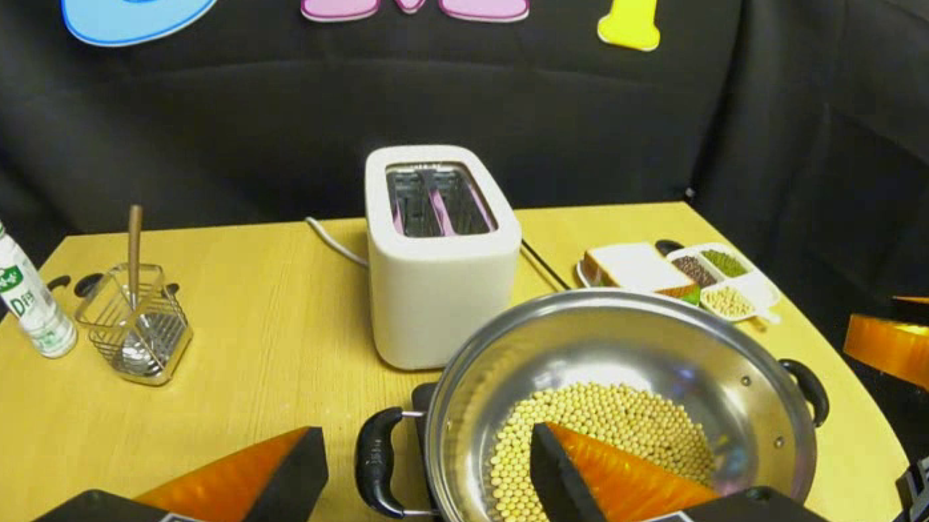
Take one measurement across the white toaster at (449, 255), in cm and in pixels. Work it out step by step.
True size ≈ 11.1 cm
Endpoints: (369, 260), (518, 252)
Size in the image = √((518 − 369)² + (260 − 252)²) = 149 px
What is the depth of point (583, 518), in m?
0.08
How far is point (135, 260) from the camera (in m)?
0.35
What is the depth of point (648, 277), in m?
0.43
